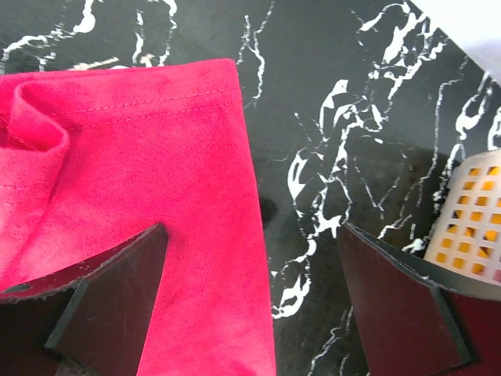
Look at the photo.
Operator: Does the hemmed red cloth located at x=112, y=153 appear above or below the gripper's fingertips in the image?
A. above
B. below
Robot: A
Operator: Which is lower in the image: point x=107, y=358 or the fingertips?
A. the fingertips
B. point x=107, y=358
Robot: B
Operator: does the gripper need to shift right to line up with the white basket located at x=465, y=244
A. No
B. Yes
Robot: B
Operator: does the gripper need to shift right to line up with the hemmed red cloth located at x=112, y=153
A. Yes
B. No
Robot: B
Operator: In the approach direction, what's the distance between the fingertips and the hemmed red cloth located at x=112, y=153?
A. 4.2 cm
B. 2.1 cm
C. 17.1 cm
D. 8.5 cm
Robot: B
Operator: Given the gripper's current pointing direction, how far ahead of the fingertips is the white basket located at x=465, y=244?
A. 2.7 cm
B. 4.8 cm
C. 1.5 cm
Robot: C
